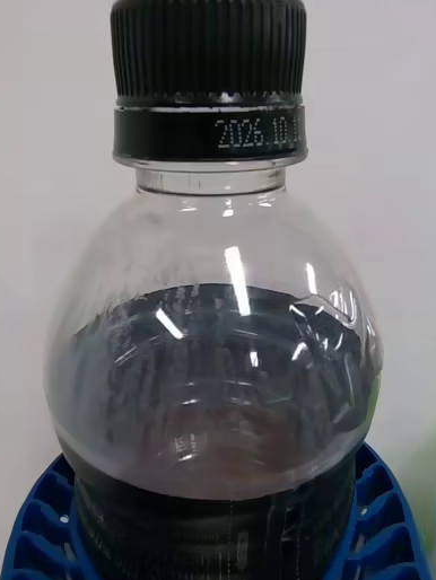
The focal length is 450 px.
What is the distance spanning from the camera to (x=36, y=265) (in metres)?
0.208

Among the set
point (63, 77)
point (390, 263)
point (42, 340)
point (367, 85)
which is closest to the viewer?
point (63, 77)

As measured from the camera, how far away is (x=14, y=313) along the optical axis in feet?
0.686

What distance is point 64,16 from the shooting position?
0.612 ft

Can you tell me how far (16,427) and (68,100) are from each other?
0.160 meters

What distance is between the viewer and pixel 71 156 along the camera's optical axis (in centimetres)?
20.2

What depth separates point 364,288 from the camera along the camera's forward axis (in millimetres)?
307

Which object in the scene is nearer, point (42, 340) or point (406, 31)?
point (42, 340)

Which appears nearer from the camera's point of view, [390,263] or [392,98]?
[392,98]

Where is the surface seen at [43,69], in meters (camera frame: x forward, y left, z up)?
(0.188, 0.074, 0.093)

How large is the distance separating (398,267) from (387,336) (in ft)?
0.178

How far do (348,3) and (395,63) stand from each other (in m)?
0.048

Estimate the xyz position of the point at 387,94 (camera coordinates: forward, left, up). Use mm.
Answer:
(273, -104, 120)

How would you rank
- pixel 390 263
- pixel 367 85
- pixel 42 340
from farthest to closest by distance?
pixel 390 263 > pixel 367 85 > pixel 42 340

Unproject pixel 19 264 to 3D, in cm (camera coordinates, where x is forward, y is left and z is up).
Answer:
(20.5, 9.1, 1.2)

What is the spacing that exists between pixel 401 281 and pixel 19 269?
0.257 metres

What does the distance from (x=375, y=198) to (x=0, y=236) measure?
0.736 feet

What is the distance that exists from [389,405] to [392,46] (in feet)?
0.861

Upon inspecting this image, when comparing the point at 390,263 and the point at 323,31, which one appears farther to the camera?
the point at 390,263

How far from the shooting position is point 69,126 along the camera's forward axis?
0.198 metres

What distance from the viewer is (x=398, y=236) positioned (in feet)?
1.021

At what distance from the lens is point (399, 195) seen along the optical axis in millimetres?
301

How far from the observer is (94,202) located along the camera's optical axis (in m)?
0.212
